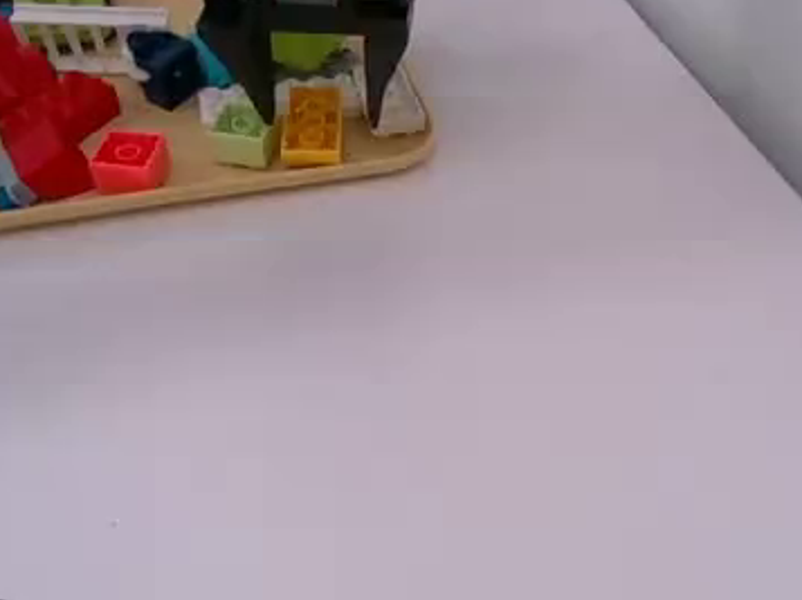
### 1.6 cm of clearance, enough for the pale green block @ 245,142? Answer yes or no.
No

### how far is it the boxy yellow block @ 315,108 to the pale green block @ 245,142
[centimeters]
Around 5 cm

